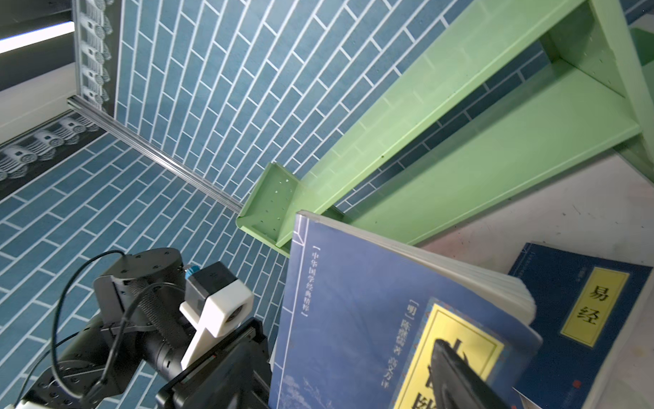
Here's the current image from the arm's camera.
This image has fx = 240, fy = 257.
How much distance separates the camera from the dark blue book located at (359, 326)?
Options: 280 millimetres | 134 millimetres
134 millimetres

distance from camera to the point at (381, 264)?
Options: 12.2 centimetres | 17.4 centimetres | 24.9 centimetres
12.2 centimetres

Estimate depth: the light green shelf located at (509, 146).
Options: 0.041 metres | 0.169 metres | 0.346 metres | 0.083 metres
0.346 metres

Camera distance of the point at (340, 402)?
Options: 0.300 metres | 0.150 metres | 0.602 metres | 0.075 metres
0.150 metres

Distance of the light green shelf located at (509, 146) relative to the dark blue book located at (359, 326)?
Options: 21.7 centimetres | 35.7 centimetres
35.7 centimetres

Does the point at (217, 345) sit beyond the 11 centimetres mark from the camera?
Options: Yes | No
Yes

